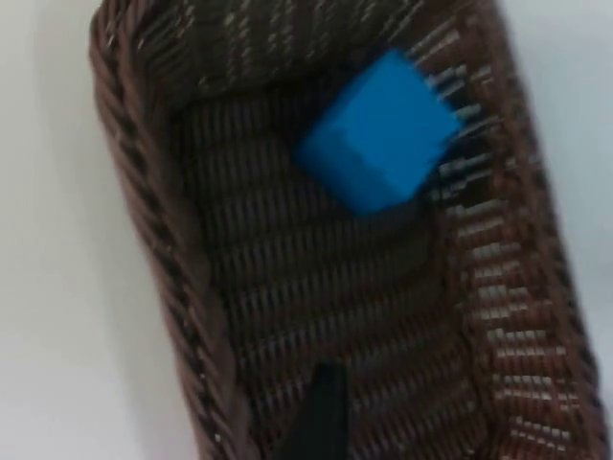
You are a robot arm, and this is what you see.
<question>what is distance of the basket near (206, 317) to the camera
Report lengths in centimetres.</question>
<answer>24.6</answer>
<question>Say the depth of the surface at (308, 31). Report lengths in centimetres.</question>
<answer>28.4</answer>
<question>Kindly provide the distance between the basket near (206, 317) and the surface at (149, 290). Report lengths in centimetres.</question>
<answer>5.7</answer>
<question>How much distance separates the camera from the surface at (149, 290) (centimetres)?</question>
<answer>29.0</answer>
